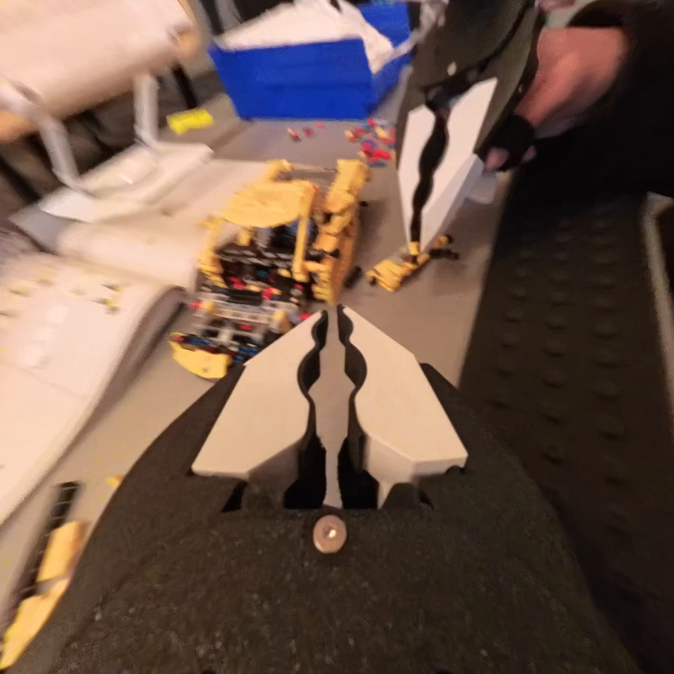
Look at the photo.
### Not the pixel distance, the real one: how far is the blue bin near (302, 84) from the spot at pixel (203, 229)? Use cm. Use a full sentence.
Taking depth into account, the blue bin near (302, 84) and the spot at pixel (203, 229) are 33.3 cm apart.

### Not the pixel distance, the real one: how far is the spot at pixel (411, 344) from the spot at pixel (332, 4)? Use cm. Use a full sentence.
Taking depth into account, the spot at pixel (411, 344) and the spot at pixel (332, 4) are 62.7 cm apart.

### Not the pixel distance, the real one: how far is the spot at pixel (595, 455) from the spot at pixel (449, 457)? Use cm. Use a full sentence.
Taking depth into account, the spot at pixel (595, 455) and the spot at pixel (449, 457) are 12.4 cm apart.

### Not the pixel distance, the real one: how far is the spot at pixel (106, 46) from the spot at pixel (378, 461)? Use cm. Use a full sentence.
Taking depth into account, the spot at pixel (106, 46) and the spot at pixel (378, 461) are 50.5 cm apart.

